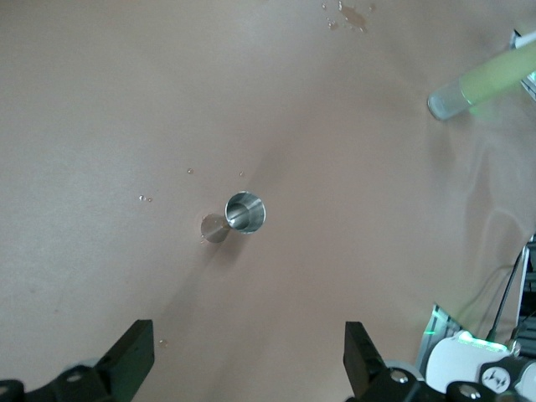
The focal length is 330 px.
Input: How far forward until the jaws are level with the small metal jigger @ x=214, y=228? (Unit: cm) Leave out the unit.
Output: 30
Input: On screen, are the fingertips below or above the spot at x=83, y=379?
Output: above
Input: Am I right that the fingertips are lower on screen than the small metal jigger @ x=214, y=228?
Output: yes
